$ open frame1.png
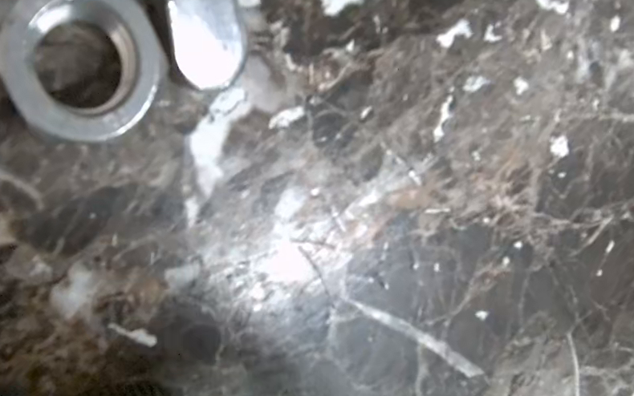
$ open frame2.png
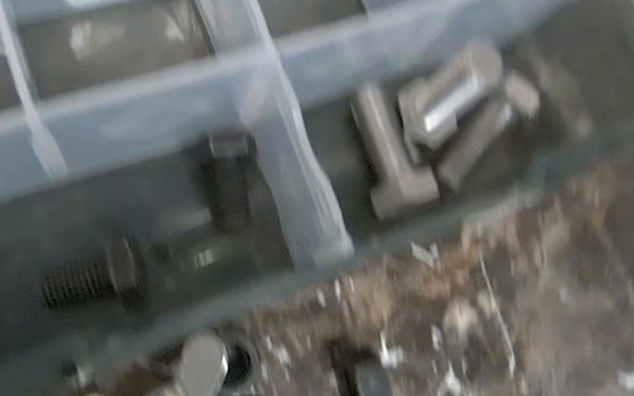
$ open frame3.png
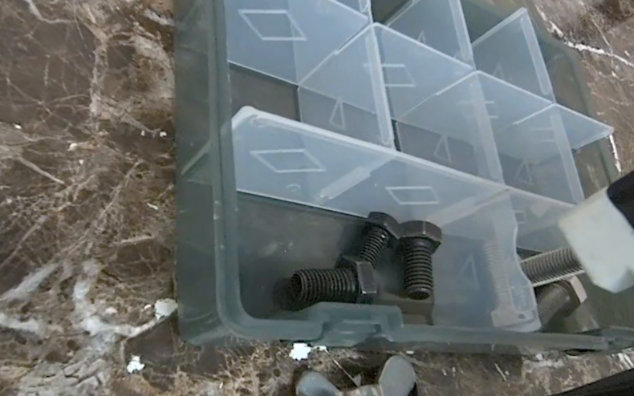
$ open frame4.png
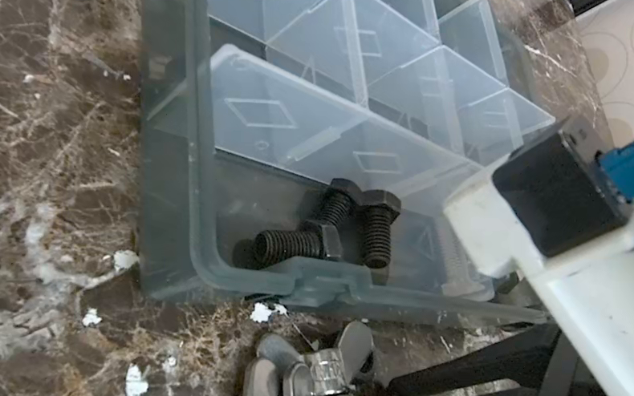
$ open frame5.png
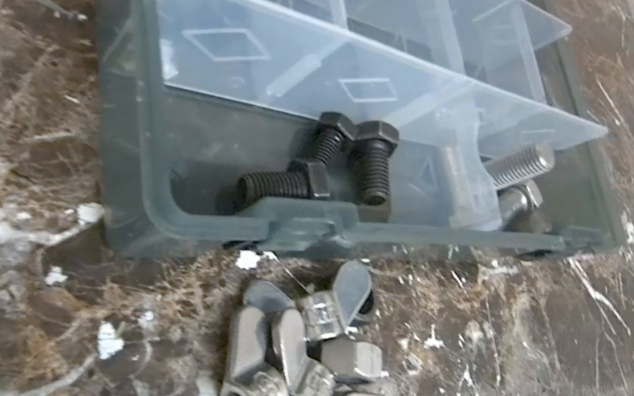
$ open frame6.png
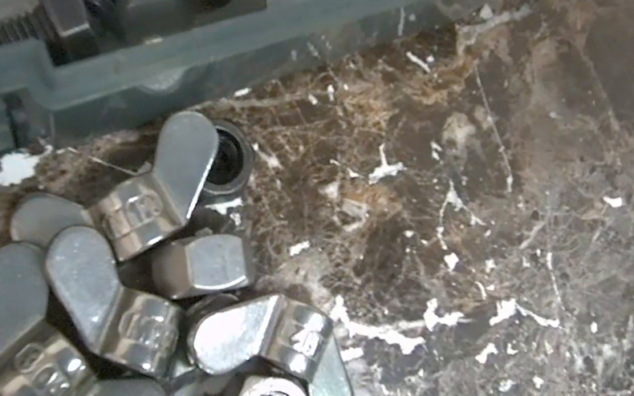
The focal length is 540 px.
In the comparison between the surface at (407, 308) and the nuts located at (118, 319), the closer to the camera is the nuts located at (118, 319).
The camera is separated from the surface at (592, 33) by 10in.
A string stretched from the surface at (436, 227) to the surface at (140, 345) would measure 4in.
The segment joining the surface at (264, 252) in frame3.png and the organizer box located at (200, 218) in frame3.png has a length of 2in.
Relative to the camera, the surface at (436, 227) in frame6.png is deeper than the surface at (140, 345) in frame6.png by 3in.
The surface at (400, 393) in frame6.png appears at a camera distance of 7in.
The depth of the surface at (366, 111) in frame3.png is 9in.
